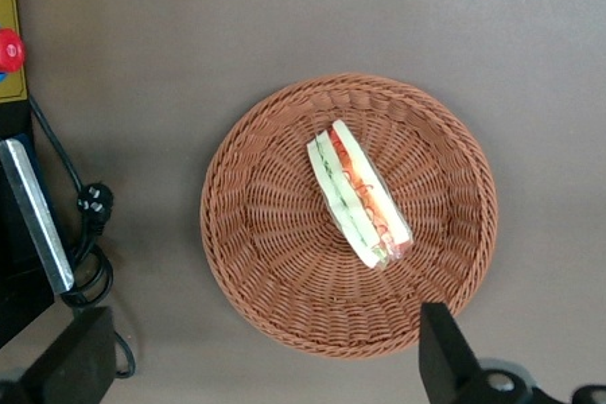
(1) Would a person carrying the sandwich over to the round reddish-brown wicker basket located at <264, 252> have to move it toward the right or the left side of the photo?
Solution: left
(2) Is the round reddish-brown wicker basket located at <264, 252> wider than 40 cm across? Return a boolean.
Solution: false
